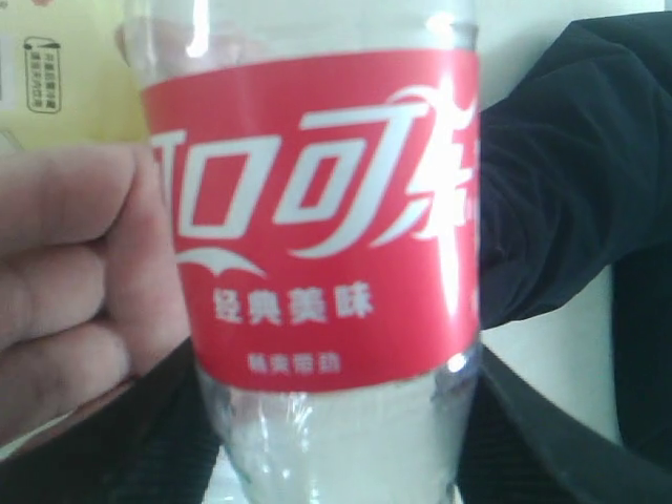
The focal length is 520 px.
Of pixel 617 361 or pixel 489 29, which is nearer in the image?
pixel 489 29

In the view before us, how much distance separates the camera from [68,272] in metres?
0.12

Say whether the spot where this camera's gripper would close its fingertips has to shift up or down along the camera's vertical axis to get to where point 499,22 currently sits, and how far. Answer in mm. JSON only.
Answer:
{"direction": "up", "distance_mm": 183}

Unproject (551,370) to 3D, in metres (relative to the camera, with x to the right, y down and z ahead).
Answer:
(0.194, 0.126, 0.465)

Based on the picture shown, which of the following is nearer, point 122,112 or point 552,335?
point 122,112

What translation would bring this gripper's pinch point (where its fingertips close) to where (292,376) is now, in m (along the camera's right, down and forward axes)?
(-0.008, -0.010, -0.044)

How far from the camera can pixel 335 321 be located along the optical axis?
73mm

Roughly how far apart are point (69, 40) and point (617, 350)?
1.800ft

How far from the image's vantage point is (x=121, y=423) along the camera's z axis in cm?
7.5

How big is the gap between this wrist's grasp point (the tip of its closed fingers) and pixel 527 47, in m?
0.37

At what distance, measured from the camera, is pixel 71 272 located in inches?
4.75

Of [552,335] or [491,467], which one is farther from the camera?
[552,335]

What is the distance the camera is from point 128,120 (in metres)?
0.15

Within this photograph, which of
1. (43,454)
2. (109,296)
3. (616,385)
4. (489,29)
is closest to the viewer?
(43,454)

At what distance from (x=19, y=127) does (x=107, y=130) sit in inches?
0.86

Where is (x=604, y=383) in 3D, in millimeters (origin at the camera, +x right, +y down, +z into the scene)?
(281, 161, 542)

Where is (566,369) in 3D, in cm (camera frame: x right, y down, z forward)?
(21.6, 13.0, 48.4)

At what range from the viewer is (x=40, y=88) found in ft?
0.45

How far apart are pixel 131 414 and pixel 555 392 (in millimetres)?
473

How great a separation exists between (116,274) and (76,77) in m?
0.06

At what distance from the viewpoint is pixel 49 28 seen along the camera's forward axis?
0.14 meters

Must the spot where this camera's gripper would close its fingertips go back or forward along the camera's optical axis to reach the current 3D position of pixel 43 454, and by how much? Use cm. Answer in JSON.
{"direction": "back", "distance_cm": 5.2}

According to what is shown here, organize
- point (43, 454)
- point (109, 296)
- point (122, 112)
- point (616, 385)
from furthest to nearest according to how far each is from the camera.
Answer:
1. point (616, 385)
2. point (122, 112)
3. point (109, 296)
4. point (43, 454)

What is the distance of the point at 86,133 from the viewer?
14.9 cm

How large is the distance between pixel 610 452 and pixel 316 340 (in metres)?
0.04

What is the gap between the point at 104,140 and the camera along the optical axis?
152 mm

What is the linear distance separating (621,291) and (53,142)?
525 mm
